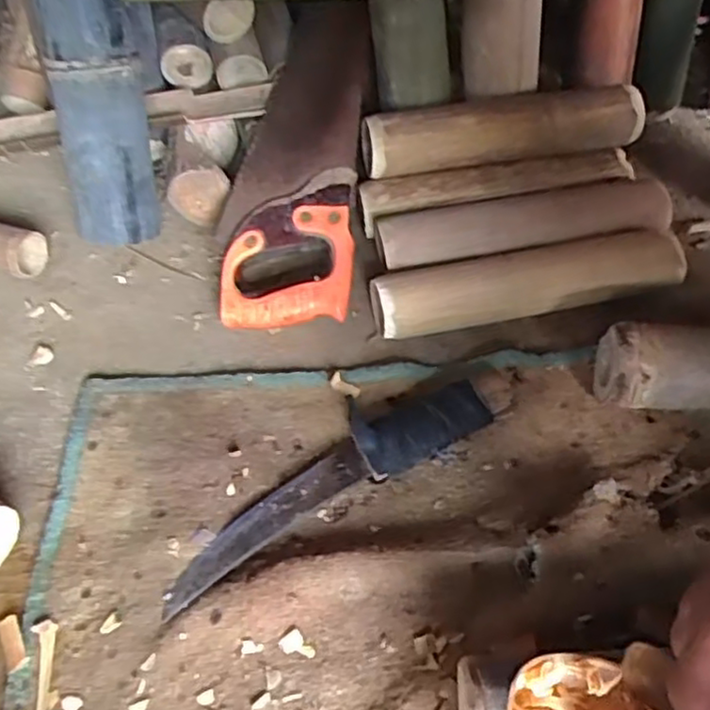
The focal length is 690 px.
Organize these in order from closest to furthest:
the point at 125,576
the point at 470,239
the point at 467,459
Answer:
1. the point at 125,576
2. the point at 467,459
3. the point at 470,239

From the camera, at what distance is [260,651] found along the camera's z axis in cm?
45.5

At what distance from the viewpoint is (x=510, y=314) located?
59.5cm

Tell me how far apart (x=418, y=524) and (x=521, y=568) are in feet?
0.252

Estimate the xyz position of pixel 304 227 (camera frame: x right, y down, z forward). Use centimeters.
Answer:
(-4.5, -11.3, 61.4)

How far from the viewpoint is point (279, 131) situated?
648 mm

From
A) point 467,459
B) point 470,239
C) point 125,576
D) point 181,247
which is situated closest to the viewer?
point 125,576

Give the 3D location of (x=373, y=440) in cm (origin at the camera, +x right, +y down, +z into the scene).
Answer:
(1.4, 6.3, 51.1)

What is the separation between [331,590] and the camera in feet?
1.538

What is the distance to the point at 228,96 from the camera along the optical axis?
0.677 metres

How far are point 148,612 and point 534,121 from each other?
1.705ft

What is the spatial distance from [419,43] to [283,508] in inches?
17.44

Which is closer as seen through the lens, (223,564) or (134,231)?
(223,564)

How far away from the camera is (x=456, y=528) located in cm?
49.6

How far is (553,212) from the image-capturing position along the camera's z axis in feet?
2.047

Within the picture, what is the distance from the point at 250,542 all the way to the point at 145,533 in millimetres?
79

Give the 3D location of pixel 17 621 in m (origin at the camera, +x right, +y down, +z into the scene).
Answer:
(-0.226, 0.178, 0.465)

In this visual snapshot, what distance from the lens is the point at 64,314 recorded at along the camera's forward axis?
63.8 centimetres

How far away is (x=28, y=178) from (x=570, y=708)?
0.708 m

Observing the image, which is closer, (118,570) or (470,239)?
(118,570)

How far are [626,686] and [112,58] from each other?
0.582 metres

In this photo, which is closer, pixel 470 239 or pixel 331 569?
pixel 331 569

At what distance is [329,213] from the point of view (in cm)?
61.1
